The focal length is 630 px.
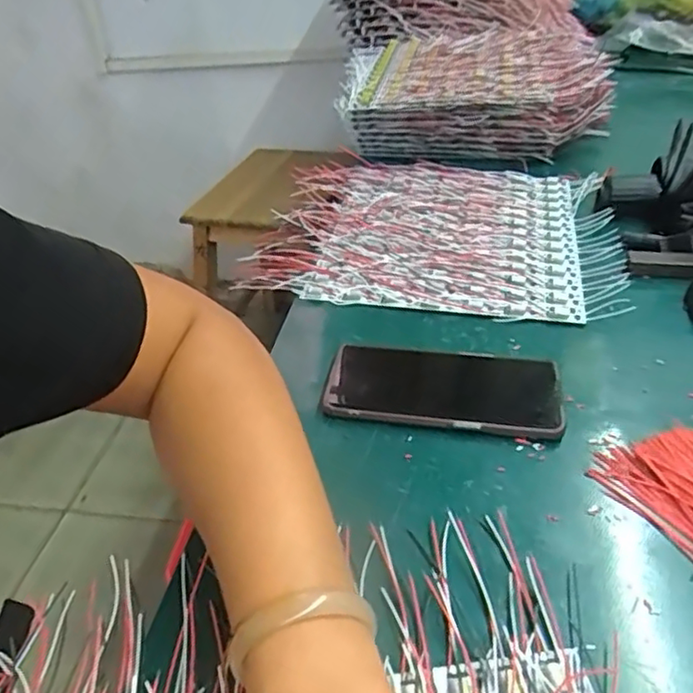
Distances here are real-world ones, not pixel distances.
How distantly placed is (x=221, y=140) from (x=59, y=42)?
432mm

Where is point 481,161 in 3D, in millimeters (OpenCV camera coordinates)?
(169, -231, 781)

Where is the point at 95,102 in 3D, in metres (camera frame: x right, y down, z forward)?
(-0.618, -0.602, 1.540)

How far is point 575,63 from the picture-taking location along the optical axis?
2.551ft

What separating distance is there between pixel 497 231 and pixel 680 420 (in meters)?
0.272

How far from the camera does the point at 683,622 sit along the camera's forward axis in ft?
1.038

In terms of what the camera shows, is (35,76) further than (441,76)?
Yes

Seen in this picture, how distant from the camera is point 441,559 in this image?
0.346 meters

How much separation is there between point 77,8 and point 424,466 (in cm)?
147.6

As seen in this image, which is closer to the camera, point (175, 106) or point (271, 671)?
point (271, 671)

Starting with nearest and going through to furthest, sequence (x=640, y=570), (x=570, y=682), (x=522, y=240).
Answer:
(x=570, y=682) → (x=640, y=570) → (x=522, y=240)

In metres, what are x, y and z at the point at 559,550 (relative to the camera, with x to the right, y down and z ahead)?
(0.119, 0.114, 0.350)

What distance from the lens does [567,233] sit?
0.617 m

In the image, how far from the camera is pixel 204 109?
58.19 inches

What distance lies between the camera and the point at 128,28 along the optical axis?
142.5 cm

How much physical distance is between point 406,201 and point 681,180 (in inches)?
10.58

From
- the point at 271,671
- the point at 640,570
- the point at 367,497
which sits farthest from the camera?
the point at 367,497

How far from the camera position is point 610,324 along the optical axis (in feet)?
1.671

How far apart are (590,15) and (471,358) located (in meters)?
0.871

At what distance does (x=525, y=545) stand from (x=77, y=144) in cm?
161.0

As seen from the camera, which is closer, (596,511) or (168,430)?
(168,430)

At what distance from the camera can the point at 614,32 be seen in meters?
0.994

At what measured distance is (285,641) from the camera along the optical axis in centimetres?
23.5
